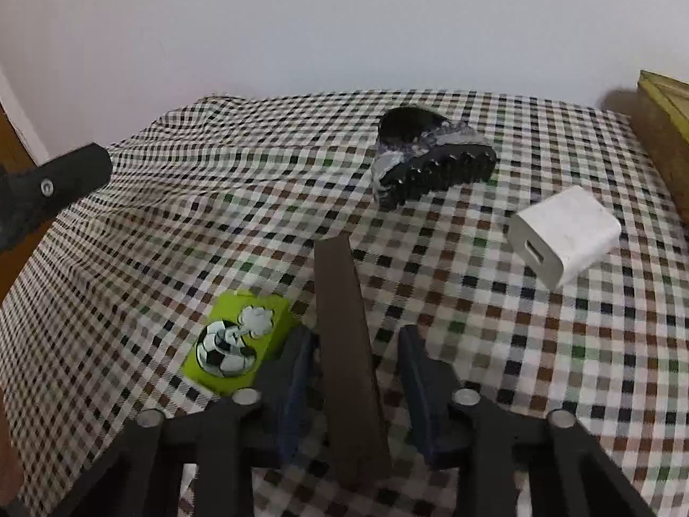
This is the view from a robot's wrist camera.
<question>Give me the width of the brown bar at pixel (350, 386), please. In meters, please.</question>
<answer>Roughly 0.016 meters.</answer>
